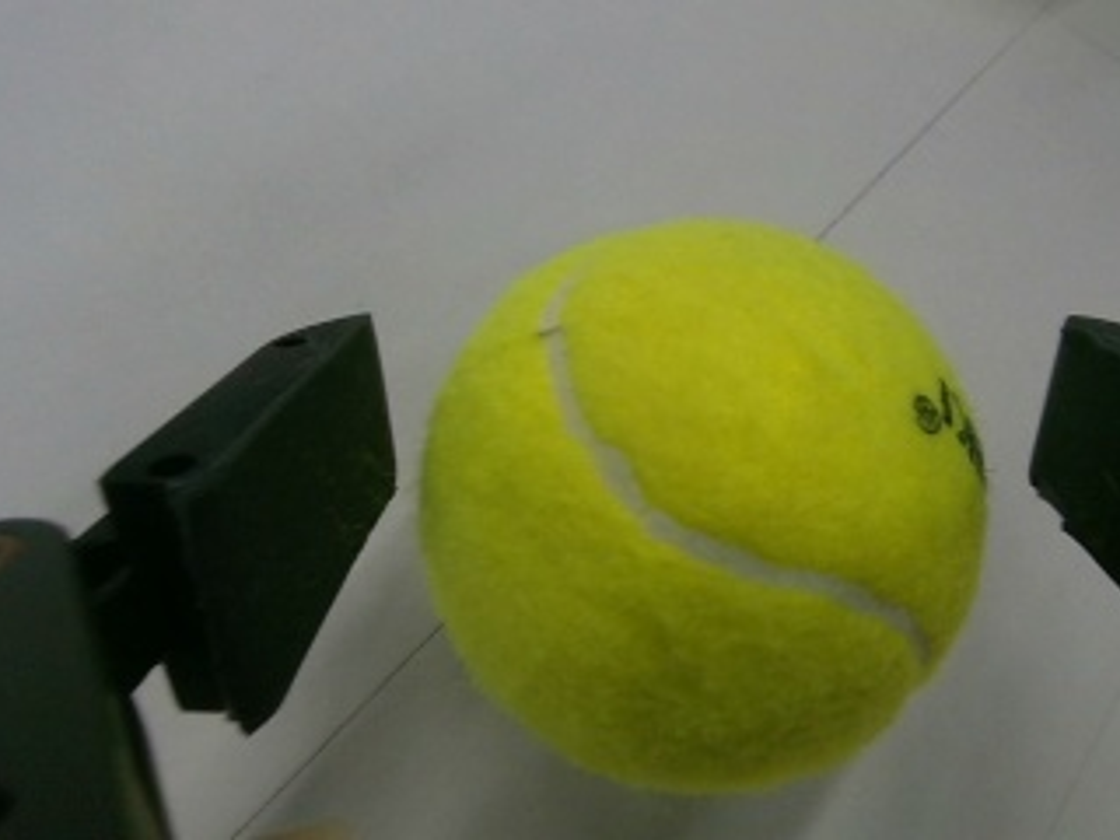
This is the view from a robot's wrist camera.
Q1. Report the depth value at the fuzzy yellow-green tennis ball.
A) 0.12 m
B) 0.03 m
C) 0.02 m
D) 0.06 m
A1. D)

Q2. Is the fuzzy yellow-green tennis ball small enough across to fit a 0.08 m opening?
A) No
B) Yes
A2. B)

